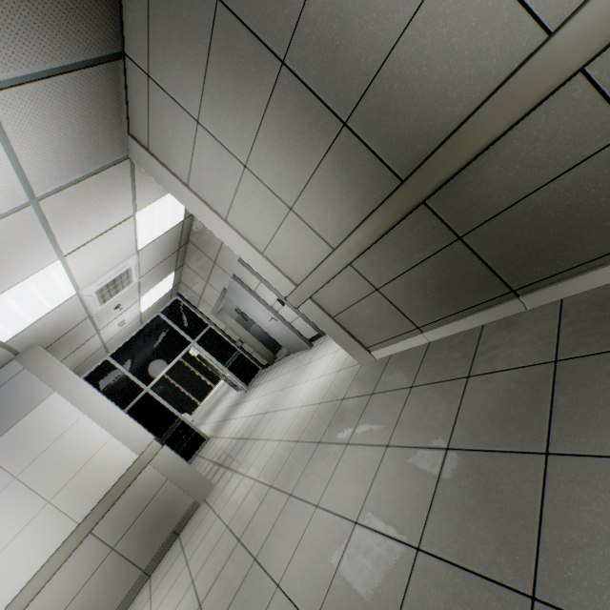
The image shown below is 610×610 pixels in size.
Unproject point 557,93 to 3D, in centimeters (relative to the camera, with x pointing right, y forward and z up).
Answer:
(104, 126, 87)

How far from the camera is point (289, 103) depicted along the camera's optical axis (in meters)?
1.89

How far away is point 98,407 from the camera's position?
4359 mm

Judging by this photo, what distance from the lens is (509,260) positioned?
1820 mm

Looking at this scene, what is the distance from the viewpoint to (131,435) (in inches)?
174

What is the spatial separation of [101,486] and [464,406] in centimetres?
471

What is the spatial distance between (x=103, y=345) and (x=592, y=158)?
8061 mm

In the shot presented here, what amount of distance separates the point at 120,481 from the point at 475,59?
5537 mm

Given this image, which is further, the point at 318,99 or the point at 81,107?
the point at 81,107

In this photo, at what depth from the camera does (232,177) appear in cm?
259

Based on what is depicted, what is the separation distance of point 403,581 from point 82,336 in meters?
6.09

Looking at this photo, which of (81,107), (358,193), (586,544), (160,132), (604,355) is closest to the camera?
(586,544)

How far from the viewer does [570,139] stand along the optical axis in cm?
133

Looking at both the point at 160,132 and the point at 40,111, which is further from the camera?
the point at 160,132

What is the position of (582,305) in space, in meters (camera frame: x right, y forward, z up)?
(1.49, 1.63, 0.00)

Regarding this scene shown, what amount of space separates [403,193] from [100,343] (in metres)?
6.96

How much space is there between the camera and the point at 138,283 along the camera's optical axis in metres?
5.82

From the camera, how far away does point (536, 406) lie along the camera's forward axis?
4.70 feet

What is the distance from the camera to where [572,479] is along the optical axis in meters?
1.12

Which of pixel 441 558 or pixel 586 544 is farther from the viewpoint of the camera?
pixel 441 558

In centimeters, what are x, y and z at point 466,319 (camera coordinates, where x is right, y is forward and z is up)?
(120, 226, -11)

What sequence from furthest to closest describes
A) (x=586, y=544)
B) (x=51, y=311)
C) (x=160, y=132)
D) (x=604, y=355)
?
1. (x=51, y=311)
2. (x=160, y=132)
3. (x=604, y=355)
4. (x=586, y=544)

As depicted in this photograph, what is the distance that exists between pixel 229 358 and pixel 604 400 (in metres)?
8.32
